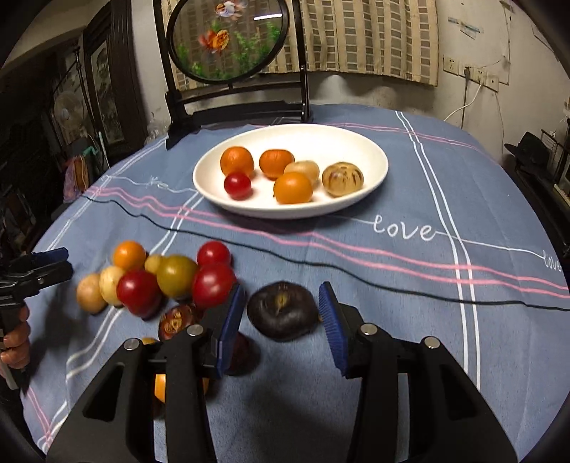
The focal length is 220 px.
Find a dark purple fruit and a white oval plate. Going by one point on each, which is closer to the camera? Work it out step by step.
Dark purple fruit: pixel (284, 311), depth ≈ 13.5 cm
White oval plate: pixel (320, 139), depth ≈ 33.7 cm
Compare the depths: 13.5 < 33.7
Closer: dark purple fruit
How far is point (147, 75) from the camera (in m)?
1.03
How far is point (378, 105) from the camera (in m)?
0.85
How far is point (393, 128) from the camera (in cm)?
36.9
